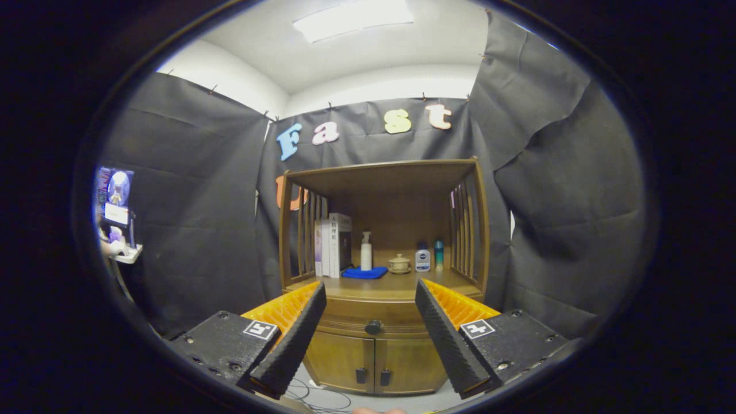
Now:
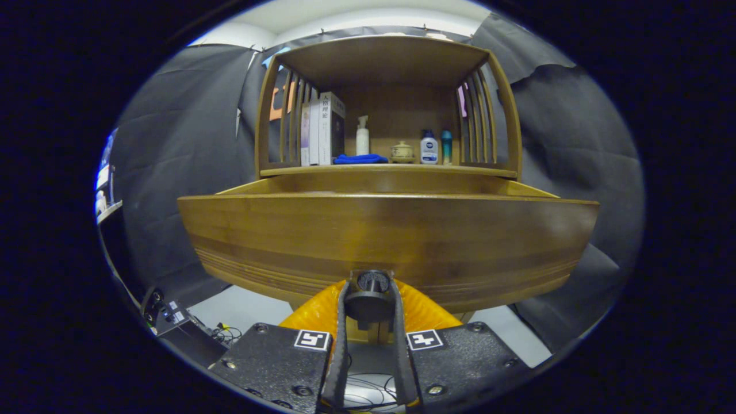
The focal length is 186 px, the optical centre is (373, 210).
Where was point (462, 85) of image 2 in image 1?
[453, 190]
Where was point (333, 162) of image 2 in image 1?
[341, 276]
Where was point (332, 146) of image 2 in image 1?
[340, 262]
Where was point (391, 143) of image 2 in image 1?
[390, 254]
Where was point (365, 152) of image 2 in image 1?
[369, 265]
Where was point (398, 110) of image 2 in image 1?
[396, 222]
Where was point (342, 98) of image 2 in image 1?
[349, 212]
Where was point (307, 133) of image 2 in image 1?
[319, 249]
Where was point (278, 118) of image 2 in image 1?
[294, 209]
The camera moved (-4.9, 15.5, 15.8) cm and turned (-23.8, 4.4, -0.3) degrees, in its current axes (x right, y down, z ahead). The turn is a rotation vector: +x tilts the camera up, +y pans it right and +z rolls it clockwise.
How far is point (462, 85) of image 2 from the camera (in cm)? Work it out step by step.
Same point in image 1: (453, 190)
Lens distortion: too large to triangulate
Depth by eye ≈ 43.0 cm
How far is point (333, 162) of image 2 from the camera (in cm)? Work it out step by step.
Same point in image 1: (341, 276)
Lens distortion: too large to triangulate
Depth by eye ≈ 52.6 cm
